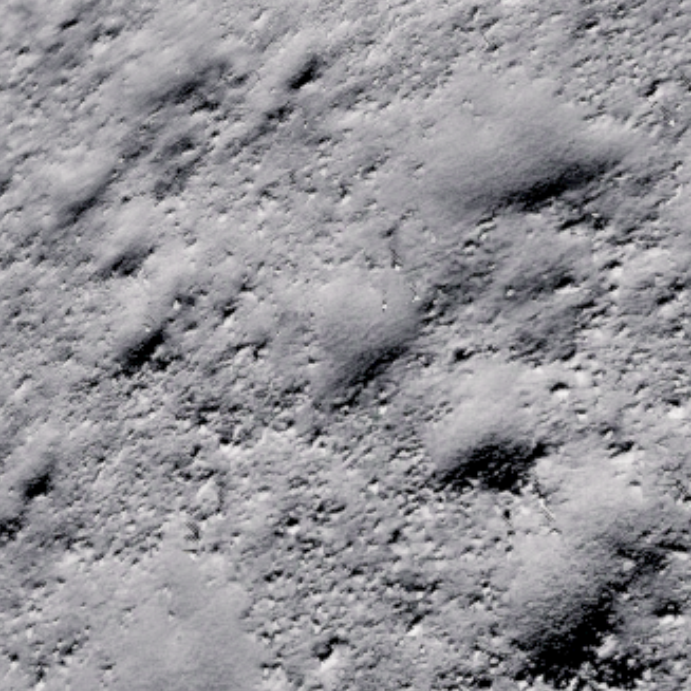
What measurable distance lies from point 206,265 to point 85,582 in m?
2.59

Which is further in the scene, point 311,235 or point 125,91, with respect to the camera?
point 125,91

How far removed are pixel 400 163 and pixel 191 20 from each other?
11.9 feet

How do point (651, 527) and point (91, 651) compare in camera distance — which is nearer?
point (651, 527)

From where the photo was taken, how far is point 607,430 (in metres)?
3.56

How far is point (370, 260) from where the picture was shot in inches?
197

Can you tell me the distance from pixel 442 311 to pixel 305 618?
2103mm

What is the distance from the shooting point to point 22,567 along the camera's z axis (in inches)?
226

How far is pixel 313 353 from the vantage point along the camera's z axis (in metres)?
4.95

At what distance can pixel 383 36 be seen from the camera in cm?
594

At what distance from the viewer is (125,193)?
7015 millimetres

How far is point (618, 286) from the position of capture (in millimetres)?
3864

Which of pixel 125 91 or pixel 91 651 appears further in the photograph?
pixel 125 91

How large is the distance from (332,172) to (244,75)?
180 cm

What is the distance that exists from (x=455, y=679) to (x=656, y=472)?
1538 millimetres

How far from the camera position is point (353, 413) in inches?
180

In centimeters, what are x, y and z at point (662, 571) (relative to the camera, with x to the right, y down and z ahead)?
(160, 114, 313)

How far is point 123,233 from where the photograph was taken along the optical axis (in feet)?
22.2

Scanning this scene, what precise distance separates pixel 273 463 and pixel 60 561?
78.3 inches

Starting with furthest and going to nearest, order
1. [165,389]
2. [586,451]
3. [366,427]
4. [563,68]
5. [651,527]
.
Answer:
[165,389] > [563,68] > [366,427] > [586,451] > [651,527]

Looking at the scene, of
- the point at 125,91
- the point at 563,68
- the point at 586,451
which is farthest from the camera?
the point at 125,91

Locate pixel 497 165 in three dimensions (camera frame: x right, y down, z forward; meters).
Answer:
(1.11, -1.28, 4.73)

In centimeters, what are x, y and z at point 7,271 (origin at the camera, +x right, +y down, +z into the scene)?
(-333, -74, 766)
